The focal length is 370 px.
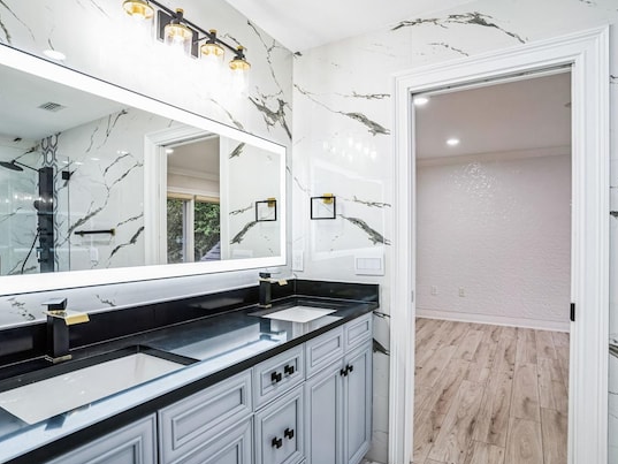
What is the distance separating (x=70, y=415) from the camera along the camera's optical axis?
0.81 metres

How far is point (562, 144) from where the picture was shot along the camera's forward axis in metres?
4.81

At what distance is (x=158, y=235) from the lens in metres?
1.65

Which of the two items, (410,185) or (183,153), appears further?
(410,185)

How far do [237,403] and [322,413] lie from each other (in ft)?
2.09

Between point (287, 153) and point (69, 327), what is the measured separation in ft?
5.35

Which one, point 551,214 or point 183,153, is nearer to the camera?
point 183,153

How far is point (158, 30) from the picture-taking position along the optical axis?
161 cm

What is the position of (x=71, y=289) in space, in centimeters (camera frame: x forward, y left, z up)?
(133, 84, -21)

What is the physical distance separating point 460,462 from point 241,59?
2544mm

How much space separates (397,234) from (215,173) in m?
1.07

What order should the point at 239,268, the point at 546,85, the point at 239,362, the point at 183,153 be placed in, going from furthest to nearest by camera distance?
the point at 546,85 > the point at 239,268 > the point at 183,153 > the point at 239,362

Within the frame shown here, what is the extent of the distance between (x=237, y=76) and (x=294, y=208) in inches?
35.5

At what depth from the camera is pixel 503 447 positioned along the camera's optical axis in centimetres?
226

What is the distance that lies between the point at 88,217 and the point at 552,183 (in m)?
5.42

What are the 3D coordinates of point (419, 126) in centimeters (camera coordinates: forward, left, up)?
(415, -123, 117)

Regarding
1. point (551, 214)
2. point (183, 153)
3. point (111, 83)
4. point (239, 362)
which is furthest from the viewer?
point (551, 214)

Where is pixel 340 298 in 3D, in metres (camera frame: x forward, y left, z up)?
(2.33, -0.20, -0.42)

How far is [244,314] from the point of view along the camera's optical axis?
1877 millimetres

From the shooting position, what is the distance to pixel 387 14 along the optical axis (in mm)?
2108

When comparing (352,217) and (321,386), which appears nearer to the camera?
(321,386)

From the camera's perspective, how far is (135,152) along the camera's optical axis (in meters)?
1.57

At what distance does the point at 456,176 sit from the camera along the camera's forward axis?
5558 millimetres
